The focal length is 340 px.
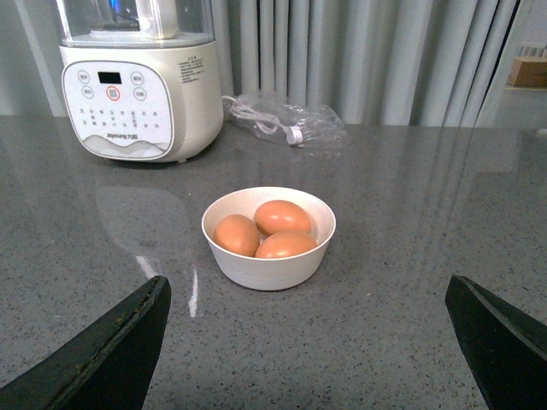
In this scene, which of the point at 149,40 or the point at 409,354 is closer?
the point at 409,354

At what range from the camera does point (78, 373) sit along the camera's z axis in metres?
0.062

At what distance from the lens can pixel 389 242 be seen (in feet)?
1.149

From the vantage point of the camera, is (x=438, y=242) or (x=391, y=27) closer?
(x=438, y=242)

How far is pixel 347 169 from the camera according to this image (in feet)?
1.675

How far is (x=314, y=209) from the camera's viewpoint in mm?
330

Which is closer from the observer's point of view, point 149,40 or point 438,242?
point 438,242

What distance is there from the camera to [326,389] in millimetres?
215

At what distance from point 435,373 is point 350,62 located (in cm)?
59.7

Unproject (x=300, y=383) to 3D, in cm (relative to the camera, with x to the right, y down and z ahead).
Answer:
(1.7, 11.3, 21.8)

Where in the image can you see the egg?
[279, 216]

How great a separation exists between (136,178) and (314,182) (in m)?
0.251

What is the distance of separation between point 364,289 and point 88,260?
257 mm

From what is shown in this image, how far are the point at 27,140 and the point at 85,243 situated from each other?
40.9cm

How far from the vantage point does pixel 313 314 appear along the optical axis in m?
0.267

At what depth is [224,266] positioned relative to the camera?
0.284 m

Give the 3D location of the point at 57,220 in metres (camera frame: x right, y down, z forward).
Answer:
(-0.247, 0.013, 0.384)

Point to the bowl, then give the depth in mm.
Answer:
(256, 272), 265 mm

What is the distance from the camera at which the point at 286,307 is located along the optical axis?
0.895ft
